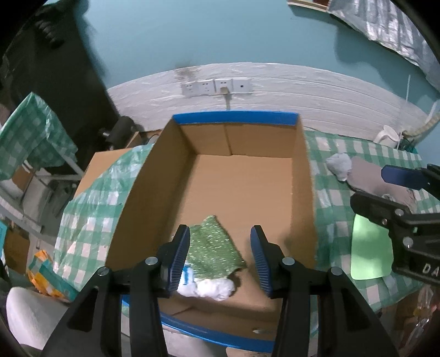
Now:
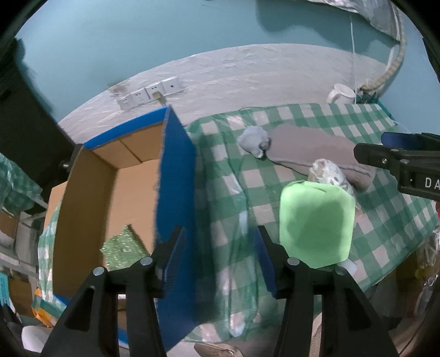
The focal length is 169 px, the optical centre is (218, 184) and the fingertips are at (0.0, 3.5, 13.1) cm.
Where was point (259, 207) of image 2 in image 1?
[340, 222]
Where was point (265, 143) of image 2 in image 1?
[350, 170]
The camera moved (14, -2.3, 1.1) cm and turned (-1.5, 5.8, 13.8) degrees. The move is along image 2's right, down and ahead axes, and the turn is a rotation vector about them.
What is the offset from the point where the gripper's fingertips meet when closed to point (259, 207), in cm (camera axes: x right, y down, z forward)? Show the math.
Same point in image 1: (340, 222)
Lens distortion: too large to triangulate
Depth: about 25.5 cm
Right of the camera = (x - centre x) * depth / focal length = (259 - 218) * 25.5 / 169 = 6.2 cm
Down from the camera = (y - centre y) * depth / focal length = (207 - 184) * 25.5 / 169 = 3.5 cm
From the fingertips = (right, down, depth) - fingertips = (6.2, 3.5, 25.5) - (0.0, 3.5, 13.1) = (6.2, 0.0, 12.4) cm
Is that point where the fingertips would close? no
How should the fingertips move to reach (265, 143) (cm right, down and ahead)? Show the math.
Same point in image 1: (350, 170)
Lens distortion: too large to triangulate
Depth: about 27.6 cm
Right of the camera: about 8.0 cm
Down from the camera: about -7.1 cm
From the fingertips = (right, down, depth) - fingertips = (8.0, -7.1, 27.6) - (0.0, 3.5, 13.1) = (8.0, -10.6, 14.5) cm
Is that point where the fingertips would close? no
